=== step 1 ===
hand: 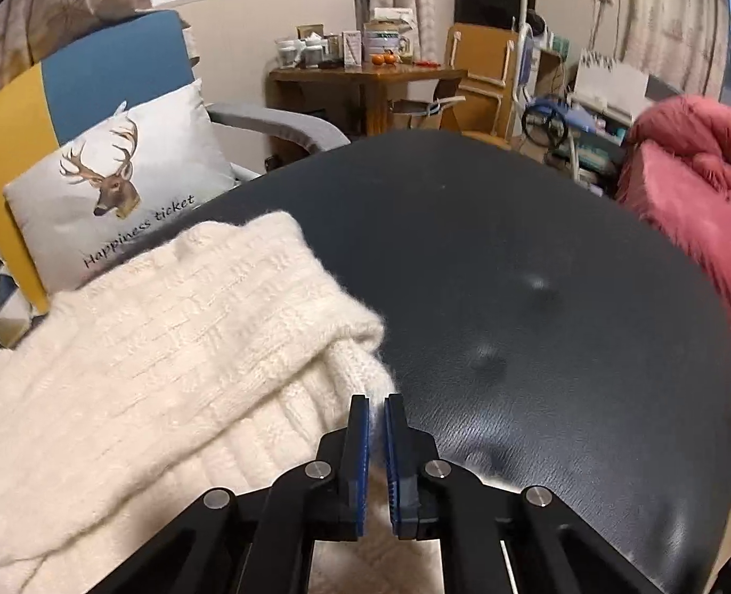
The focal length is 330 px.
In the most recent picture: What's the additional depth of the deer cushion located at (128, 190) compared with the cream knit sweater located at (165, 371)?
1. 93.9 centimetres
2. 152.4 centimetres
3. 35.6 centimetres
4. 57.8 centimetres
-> 3
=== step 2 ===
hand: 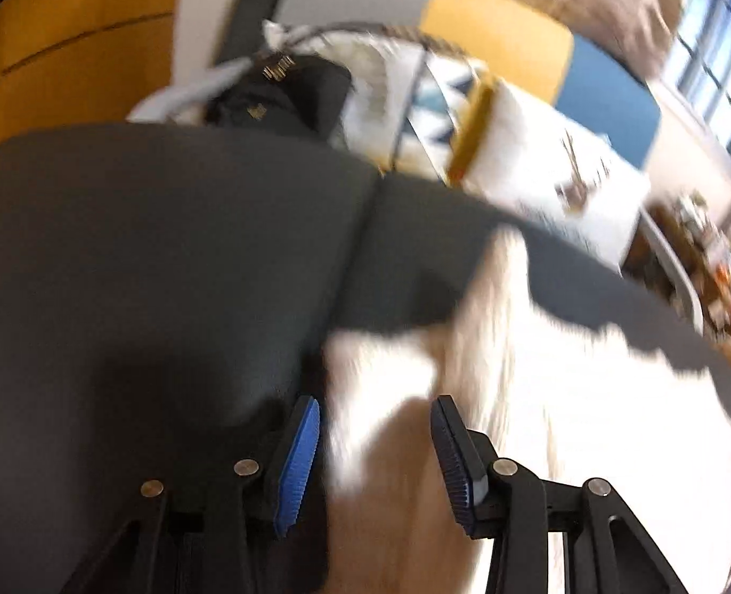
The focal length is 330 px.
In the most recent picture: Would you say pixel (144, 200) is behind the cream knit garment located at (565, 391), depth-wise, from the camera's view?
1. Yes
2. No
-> 1
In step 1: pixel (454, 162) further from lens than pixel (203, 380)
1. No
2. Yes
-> 2
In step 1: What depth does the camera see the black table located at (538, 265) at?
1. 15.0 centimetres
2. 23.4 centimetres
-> 2
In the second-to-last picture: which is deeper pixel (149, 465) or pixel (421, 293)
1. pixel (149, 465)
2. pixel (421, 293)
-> 2
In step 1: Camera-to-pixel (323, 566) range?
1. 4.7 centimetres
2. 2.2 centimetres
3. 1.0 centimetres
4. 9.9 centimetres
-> 4
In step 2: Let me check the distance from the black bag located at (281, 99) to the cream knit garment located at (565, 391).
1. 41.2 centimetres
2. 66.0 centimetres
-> 2
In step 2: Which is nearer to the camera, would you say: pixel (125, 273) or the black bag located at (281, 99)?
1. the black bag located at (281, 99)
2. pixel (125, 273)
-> 2
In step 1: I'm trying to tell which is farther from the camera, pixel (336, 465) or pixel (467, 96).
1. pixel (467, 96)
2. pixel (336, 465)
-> 1
